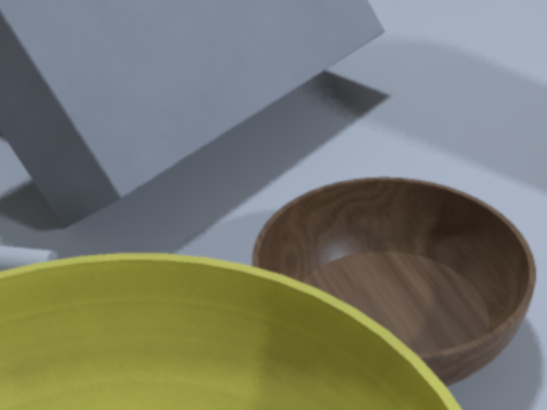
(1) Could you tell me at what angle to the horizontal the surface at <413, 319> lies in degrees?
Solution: 0 deg.
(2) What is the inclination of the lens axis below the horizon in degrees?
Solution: 36 deg.
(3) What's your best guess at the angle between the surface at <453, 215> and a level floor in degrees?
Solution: 79 deg.
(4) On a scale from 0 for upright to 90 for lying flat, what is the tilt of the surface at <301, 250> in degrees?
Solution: 29 deg.
